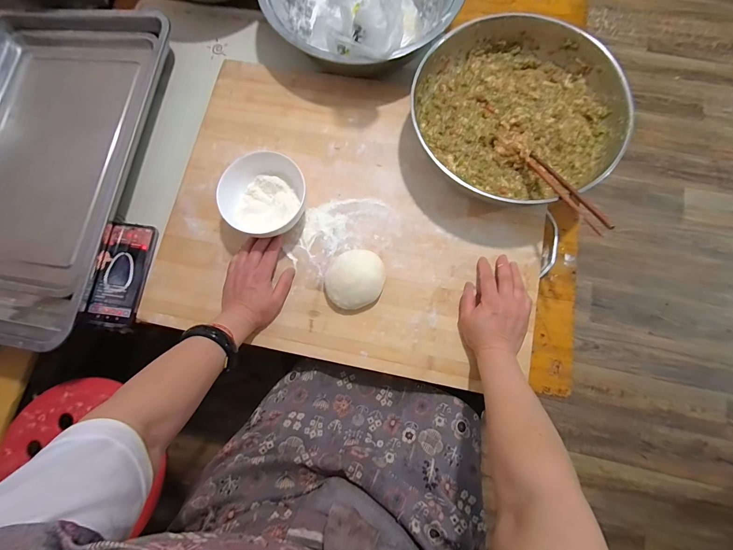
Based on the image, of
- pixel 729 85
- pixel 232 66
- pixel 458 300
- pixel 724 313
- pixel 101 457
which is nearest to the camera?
pixel 101 457

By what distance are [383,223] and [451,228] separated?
4.24 inches

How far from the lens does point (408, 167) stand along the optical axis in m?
0.564

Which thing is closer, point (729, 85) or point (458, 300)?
point (458, 300)

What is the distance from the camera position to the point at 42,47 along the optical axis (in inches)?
26.76

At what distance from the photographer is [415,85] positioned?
50.5 cm

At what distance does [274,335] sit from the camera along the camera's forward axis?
0.515 meters

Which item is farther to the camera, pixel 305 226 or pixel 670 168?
pixel 670 168

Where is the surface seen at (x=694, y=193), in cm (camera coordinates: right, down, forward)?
(108.6, -26.8, 113.5)

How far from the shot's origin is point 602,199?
3.749 ft

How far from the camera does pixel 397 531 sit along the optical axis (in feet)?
1.310

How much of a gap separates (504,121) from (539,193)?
0.129 m

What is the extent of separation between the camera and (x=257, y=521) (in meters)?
0.402

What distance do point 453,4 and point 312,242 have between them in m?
0.442

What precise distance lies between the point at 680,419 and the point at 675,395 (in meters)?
0.066

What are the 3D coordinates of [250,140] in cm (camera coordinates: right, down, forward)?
(-19.9, -23.1, 59.0)

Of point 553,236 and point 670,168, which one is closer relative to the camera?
point 553,236

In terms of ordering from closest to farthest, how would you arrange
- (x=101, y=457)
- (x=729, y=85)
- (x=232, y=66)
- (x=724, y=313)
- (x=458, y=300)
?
(x=101, y=457), (x=458, y=300), (x=232, y=66), (x=724, y=313), (x=729, y=85)

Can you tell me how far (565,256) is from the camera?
547mm

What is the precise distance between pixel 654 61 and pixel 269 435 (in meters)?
1.709

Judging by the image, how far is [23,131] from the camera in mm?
648

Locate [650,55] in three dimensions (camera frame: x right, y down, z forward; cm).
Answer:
(102.0, -79.0, 123.5)

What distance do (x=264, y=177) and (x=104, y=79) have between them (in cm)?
41.7
